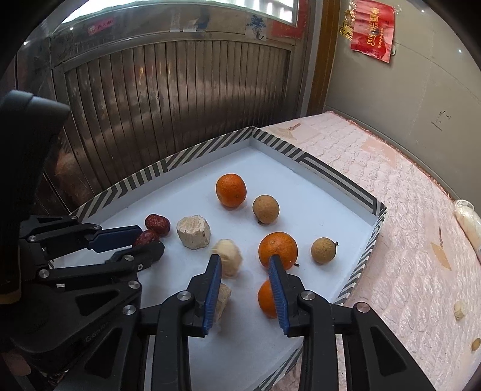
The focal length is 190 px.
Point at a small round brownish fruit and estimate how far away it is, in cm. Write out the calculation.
Position in the image: (264, 207)
Edges: (258, 196), (274, 220)
Span in the image = √((274 − 258)² + (220 − 196)²) = 29 px
Physical span ≈ 2.7 cm
Distance = focal length × physical span / span in the image = 190 × 2.7 / 29 = 17.7 cm
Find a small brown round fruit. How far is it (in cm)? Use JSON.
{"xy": [157, 223], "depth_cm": 15.9}
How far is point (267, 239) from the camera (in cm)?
14.4
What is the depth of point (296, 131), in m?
0.353
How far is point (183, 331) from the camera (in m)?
0.061
